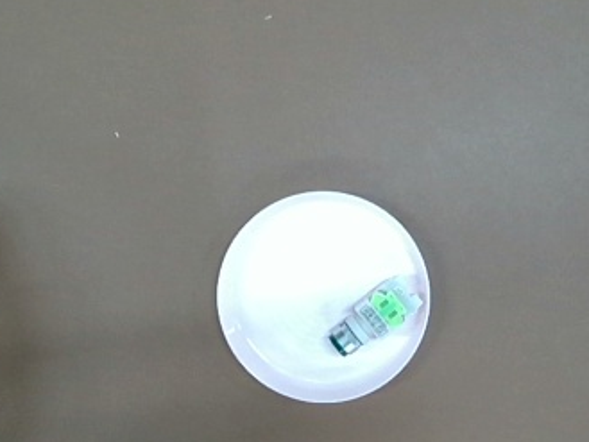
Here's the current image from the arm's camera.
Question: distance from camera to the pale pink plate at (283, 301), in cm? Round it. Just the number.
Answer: 61

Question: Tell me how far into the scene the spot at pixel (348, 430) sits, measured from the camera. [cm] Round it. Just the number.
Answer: 61

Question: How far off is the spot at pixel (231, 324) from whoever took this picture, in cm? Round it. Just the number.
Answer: 60

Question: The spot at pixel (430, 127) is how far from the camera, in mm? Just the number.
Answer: 604

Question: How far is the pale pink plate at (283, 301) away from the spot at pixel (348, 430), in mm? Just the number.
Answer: 131

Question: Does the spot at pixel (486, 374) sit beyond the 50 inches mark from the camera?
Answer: No.

